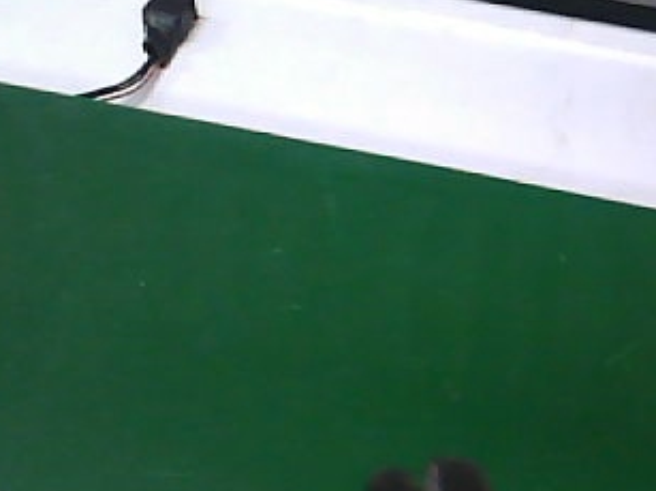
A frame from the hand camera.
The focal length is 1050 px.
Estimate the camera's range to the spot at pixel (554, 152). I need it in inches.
around 18 in
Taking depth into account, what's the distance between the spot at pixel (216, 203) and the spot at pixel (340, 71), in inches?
around 6 in
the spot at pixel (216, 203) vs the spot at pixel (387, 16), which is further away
the spot at pixel (387, 16)
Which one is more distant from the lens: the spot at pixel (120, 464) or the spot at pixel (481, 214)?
the spot at pixel (481, 214)
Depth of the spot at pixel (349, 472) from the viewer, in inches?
around 12 in
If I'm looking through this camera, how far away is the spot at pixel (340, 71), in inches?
around 20 in
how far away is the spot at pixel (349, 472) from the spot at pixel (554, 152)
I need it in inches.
around 9 in
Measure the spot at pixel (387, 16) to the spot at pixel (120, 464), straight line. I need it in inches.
around 12 in
